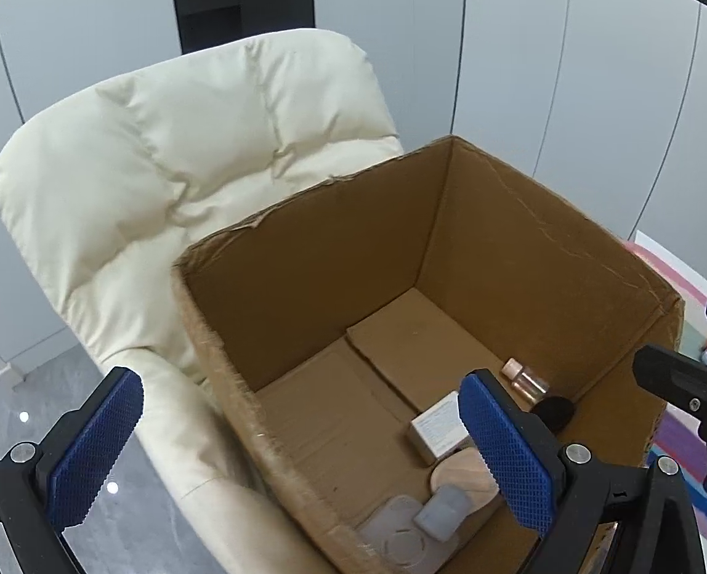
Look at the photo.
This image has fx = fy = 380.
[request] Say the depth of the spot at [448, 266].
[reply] Roughly 44.1 cm
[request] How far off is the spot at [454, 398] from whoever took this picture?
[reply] Roughly 32.9 cm
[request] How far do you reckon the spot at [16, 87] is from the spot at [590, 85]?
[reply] Roughly 160.3 cm
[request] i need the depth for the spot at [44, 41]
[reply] Roughly 41.0 cm
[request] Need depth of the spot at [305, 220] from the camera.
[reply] Roughly 27.0 cm
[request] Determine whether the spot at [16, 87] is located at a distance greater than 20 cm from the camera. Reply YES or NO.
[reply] YES
